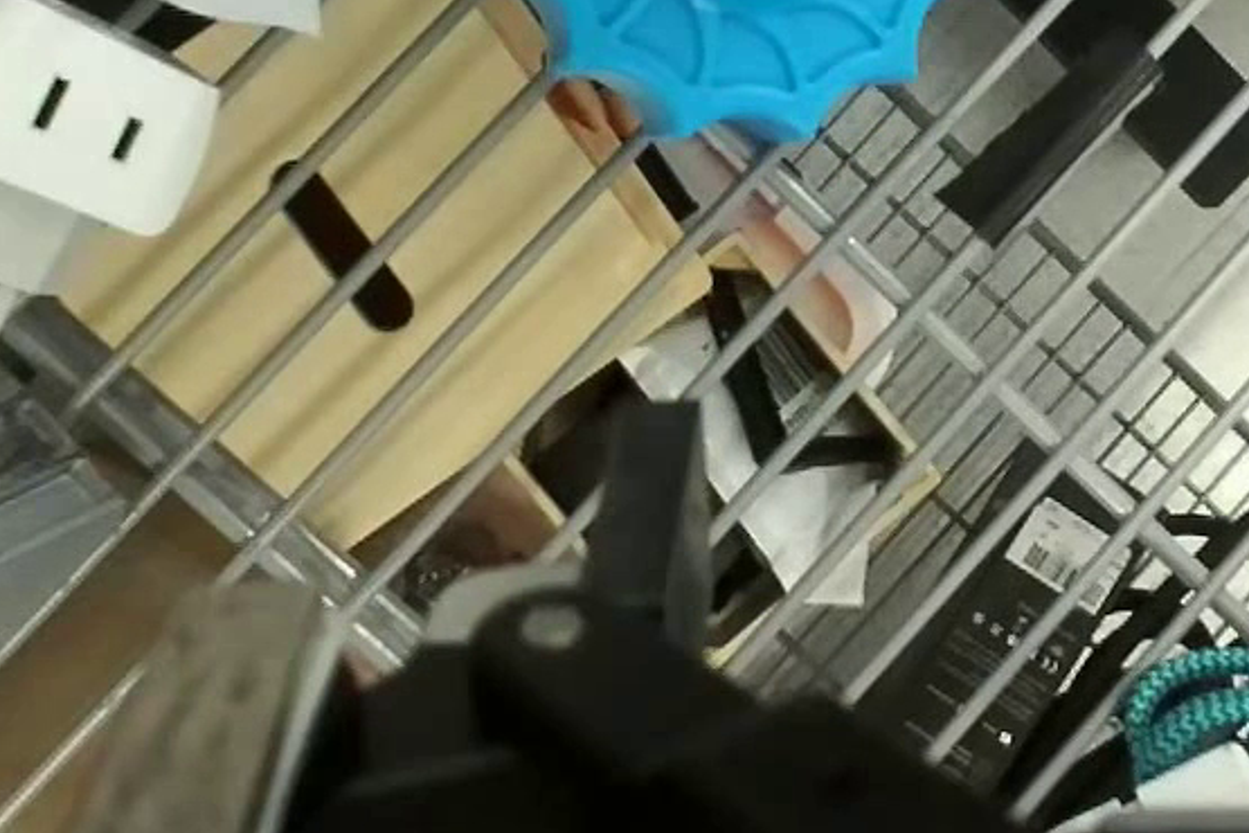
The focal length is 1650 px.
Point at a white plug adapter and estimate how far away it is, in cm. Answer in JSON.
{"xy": [77, 111], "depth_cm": 26.2}
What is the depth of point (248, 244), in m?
0.497
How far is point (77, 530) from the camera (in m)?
0.280
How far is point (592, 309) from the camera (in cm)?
51.6
